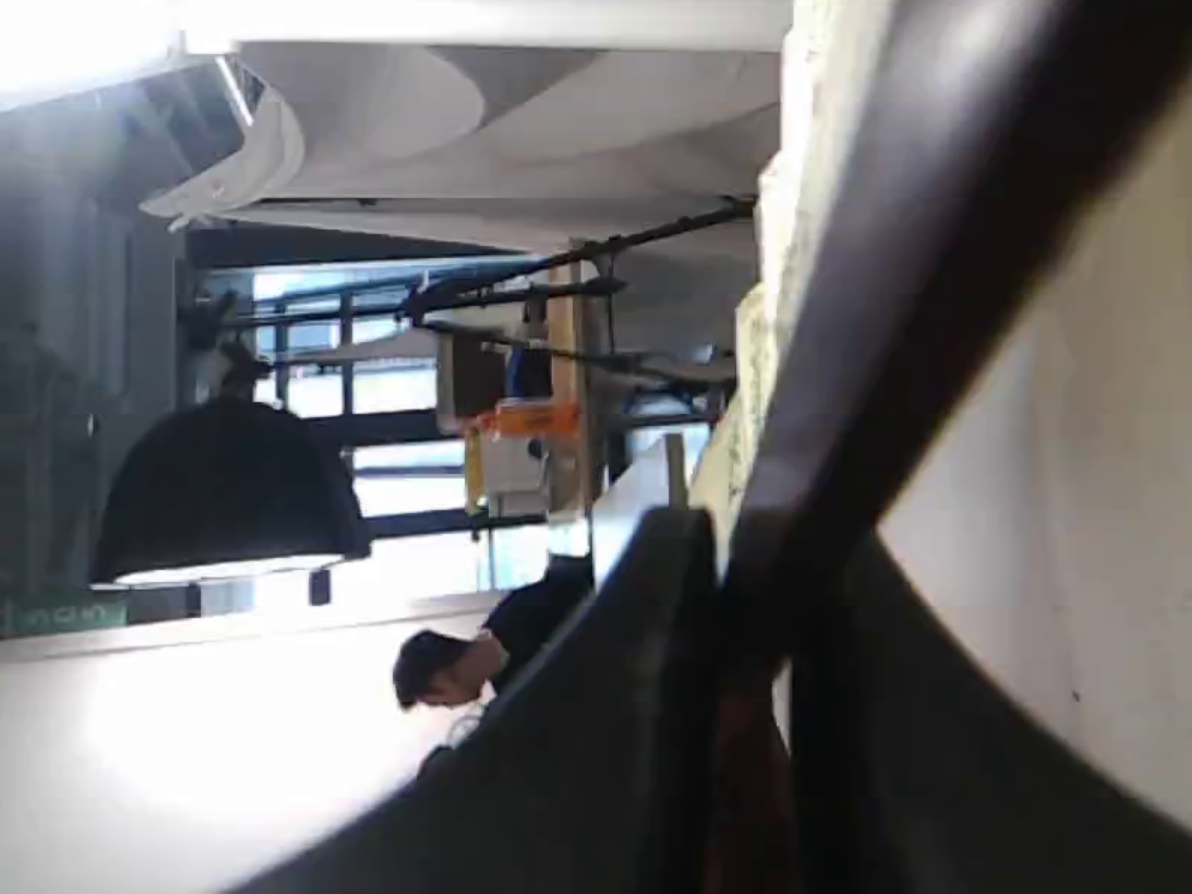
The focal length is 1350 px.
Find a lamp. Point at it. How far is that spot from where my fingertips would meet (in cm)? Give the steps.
Where the fingertips would meet: at (757, 607), depth ≈ 12.1 cm
Lamp: at (231, 494), depth ≈ 367.2 cm
Ahead = object depth − fingertip depth = 367.2 − 12.1 = 355.1 cm
Right of the fingertips ≈ -141.0 cm
Down from the fingertips ≈ 56.0 cm
Distance = √(ahead² + right² + down²) = √(355.1² + (-141.0)² + 56.0²) = 386.2 cm
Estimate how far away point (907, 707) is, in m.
0.08
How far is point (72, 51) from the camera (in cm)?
40.9
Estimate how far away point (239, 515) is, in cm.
364.8
